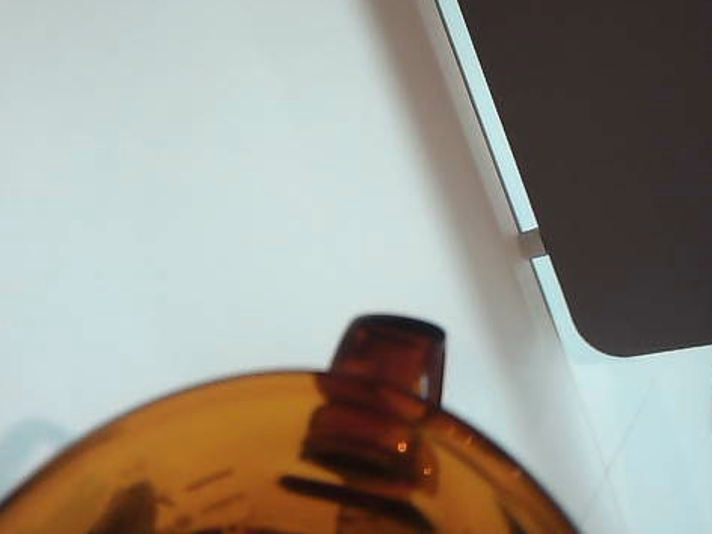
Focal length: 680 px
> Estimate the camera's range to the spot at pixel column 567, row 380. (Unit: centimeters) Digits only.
55.5
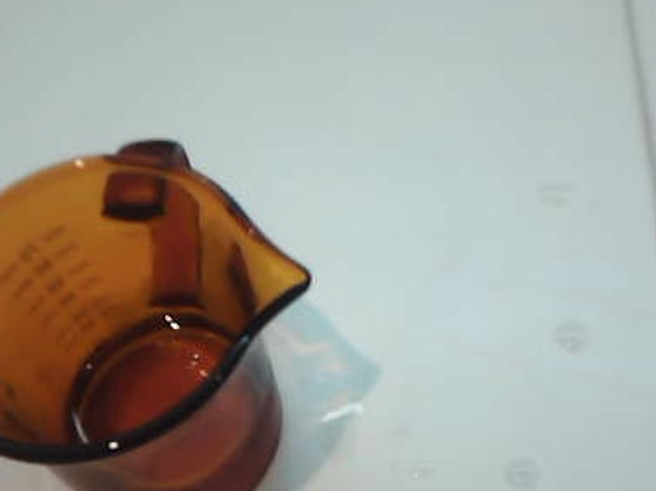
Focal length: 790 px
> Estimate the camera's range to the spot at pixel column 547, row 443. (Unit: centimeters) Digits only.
17.3
